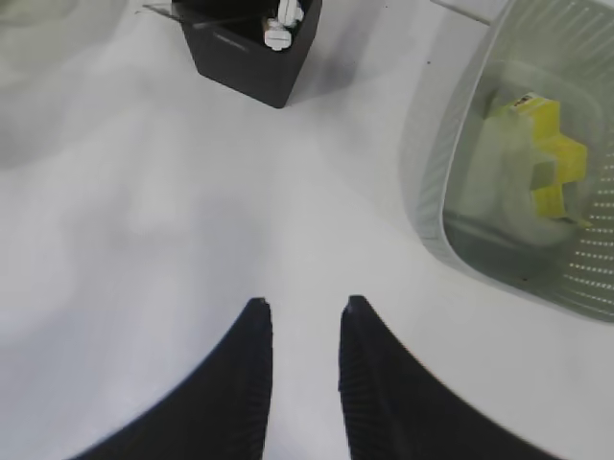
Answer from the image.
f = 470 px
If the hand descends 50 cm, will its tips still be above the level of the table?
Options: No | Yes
No
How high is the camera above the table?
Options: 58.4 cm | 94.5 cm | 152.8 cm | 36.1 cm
36.1 cm
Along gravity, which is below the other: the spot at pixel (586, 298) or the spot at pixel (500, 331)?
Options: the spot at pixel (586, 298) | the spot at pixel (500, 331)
the spot at pixel (500, 331)
